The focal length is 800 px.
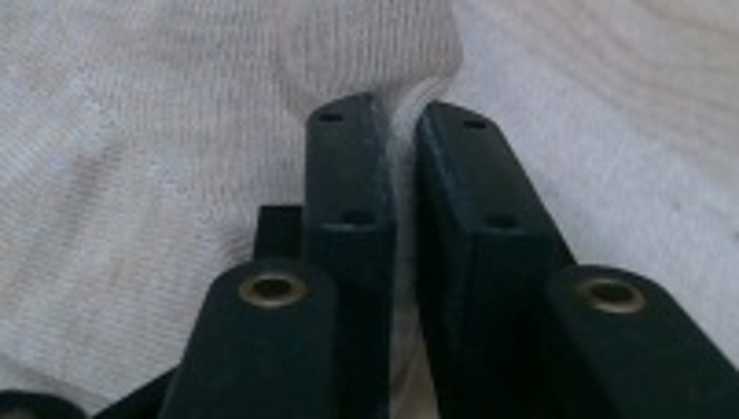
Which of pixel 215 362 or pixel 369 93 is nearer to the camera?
pixel 215 362

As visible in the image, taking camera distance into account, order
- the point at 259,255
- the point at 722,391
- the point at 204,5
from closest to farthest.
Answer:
the point at 722,391 → the point at 259,255 → the point at 204,5

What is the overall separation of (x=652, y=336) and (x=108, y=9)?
7.9 cm

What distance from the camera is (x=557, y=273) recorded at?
0.074 meters

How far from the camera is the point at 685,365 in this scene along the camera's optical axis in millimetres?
63

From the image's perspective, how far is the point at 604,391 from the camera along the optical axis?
60 mm

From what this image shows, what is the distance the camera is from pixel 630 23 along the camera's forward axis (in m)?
0.121

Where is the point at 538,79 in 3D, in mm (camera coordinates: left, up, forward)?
(-25, 20, 119)

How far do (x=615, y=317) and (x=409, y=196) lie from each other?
35mm

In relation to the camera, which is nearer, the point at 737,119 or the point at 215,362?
the point at 215,362

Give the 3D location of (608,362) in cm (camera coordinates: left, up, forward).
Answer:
(-1.8, -1.1, 6.3)

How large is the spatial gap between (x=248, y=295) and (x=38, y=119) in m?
0.046

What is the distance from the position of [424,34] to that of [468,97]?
0.012 m

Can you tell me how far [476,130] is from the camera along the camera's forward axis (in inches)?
3.69

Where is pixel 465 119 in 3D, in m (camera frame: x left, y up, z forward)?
(-0.011, 0.011, 0.096)

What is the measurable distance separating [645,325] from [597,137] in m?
0.053

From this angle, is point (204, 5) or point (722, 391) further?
point (204, 5)

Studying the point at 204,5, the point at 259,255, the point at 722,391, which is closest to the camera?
the point at 722,391

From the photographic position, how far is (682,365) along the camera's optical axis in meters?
0.063

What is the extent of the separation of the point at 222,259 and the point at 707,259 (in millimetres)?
64

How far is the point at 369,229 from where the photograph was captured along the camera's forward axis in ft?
0.252

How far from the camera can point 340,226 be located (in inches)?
3.02

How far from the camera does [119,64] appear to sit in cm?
10.1
